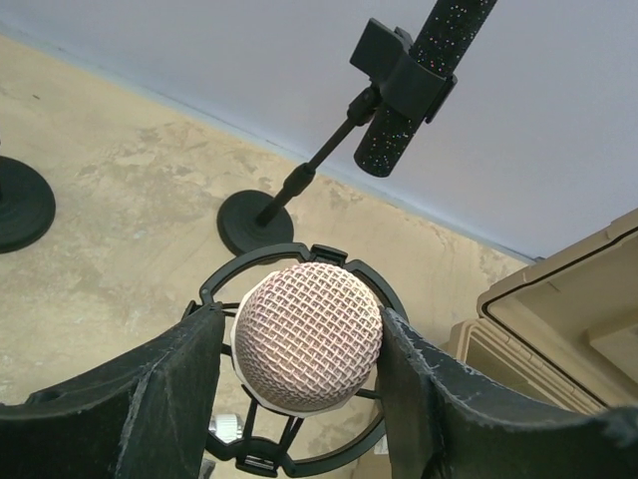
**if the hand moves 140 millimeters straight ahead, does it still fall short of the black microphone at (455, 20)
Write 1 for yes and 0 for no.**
1

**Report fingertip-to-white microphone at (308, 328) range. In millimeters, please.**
26

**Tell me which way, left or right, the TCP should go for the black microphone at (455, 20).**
right

